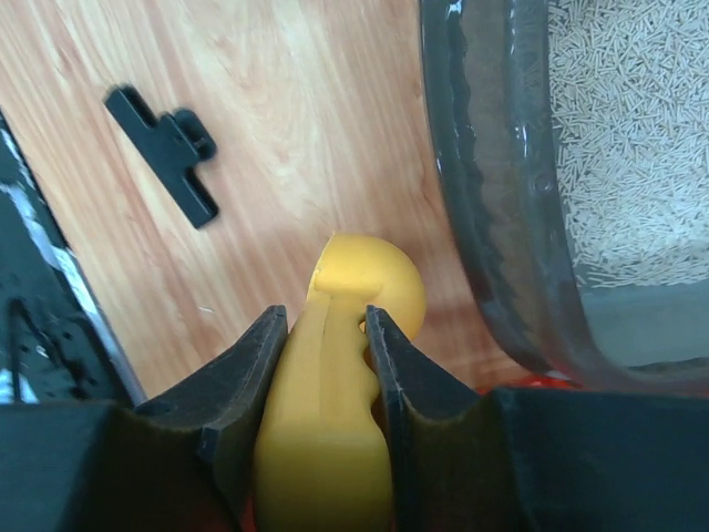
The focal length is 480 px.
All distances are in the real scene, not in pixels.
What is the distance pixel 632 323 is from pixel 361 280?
0.623 ft

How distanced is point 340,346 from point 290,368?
0.060ft

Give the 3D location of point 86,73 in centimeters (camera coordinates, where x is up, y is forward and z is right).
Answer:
(12.3, 28.9, -17.1)

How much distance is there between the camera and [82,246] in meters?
0.327

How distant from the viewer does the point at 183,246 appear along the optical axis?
1.057 feet

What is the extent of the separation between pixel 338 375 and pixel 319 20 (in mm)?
238

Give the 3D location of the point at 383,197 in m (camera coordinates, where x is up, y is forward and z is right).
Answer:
(0.043, 0.303, 0.018)

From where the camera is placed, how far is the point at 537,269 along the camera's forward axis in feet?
0.639

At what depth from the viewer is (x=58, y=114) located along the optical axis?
0.978ft

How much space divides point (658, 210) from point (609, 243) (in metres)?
0.031

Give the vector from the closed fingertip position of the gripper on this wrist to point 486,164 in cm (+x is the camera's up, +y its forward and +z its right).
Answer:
(6.0, 5.7, 7.2)

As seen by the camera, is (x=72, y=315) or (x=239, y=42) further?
(x=72, y=315)

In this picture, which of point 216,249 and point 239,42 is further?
point 216,249

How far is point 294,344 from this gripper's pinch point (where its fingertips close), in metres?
0.028

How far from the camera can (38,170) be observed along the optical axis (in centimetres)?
31.0

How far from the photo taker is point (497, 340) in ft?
0.848

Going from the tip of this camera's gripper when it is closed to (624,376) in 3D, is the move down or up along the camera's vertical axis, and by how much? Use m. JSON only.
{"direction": "down", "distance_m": 0.033}

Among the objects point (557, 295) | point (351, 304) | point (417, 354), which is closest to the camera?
point (417, 354)

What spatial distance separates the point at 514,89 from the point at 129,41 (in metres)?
0.238

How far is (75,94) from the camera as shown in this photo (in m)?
0.293

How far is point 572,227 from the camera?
0.299 meters

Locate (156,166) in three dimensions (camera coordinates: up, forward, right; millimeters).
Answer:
(64, 297, -128)

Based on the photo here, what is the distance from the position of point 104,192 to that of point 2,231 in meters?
0.086

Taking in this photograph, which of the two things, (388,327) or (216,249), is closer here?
(388,327)

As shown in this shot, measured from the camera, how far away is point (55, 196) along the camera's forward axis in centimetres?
31.6

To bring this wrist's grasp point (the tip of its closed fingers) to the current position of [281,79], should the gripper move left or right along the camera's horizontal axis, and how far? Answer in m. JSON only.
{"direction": "left", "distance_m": 0.028}

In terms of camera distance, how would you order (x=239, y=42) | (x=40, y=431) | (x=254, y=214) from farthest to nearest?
(x=254, y=214) > (x=239, y=42) > (x=40, y=431)
